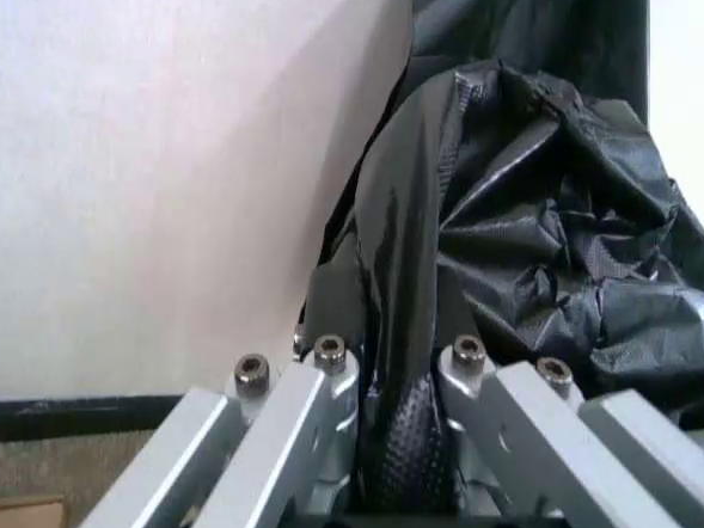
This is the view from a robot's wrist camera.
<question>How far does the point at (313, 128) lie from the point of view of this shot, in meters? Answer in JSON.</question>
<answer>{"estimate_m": 0.315}</answer>
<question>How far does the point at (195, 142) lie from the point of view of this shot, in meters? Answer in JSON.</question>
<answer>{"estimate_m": 0.289}</answer>
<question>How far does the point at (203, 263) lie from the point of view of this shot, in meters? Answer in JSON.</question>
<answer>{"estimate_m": 0.354}</answer>
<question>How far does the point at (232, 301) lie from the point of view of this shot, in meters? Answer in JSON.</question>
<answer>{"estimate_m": 0.392}</answer>
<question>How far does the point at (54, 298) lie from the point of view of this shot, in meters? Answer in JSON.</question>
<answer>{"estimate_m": 0.324}</answer>
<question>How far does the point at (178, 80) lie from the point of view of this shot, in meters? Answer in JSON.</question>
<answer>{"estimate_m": 0.261}</answer>
